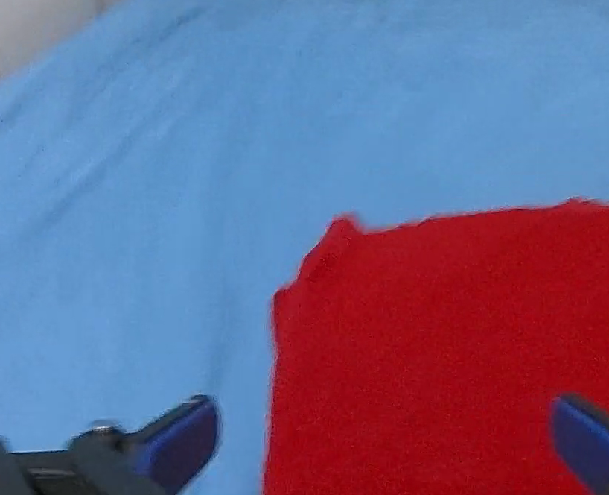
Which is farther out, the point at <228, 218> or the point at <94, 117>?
The point at <94, 117>.
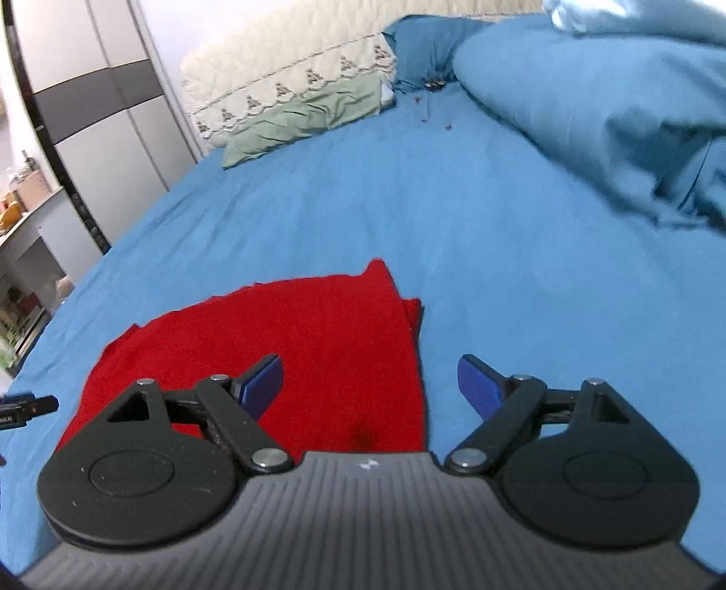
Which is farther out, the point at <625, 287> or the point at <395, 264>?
The point at <395, 264>.
